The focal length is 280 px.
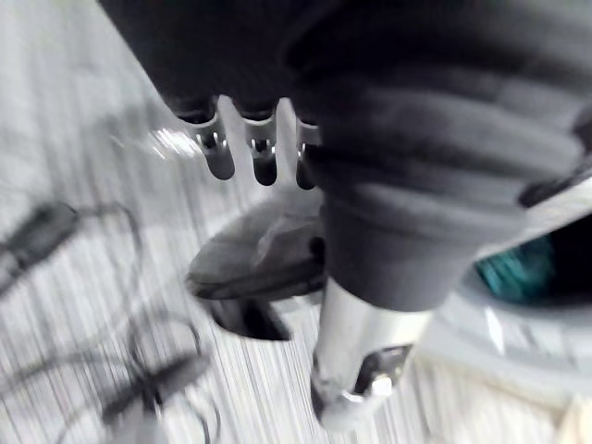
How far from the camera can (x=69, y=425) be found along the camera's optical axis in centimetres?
45.2

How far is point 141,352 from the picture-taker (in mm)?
512

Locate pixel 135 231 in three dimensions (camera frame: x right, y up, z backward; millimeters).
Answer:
(-309, -4, -516)

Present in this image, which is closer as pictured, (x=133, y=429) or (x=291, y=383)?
(x=133, y=429)

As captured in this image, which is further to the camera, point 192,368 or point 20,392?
point 192,368

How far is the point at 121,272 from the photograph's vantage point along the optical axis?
19.71 inches

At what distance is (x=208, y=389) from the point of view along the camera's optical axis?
0.578 metres

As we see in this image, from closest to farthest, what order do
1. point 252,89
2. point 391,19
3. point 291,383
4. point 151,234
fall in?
point 391,19 → point 252,89 → point 151,234 → point 291,383

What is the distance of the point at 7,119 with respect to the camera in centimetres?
43.8

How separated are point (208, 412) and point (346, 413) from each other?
62.3 centimetres

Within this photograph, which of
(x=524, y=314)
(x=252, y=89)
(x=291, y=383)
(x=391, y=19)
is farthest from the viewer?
(x=291, y=383)

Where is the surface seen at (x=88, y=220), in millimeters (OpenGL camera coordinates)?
(-367, 15, -480)

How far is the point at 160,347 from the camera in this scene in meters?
0.529

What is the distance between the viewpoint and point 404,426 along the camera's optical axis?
2.969 feet

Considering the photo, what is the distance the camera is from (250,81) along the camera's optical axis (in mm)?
64

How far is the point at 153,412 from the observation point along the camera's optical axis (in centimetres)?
51.6

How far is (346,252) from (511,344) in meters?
0.508

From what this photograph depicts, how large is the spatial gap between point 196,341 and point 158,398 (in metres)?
0.110

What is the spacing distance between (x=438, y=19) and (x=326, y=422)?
11.5 centimetres

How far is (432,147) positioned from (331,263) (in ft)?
0.106

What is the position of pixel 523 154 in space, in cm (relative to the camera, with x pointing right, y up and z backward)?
(3.5, 1.2, -4.5)

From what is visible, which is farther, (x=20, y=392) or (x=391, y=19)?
(x=20, y=392)

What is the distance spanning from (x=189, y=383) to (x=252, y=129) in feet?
1.890
